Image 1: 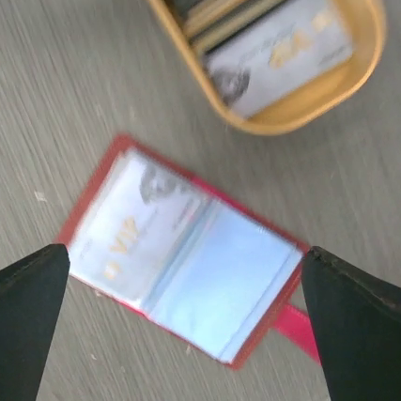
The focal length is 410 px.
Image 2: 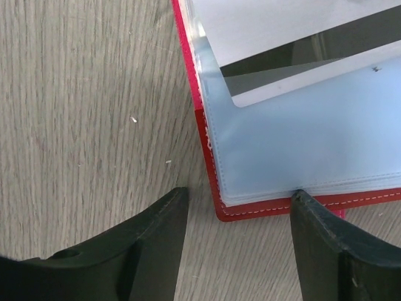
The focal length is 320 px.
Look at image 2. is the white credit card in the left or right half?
right
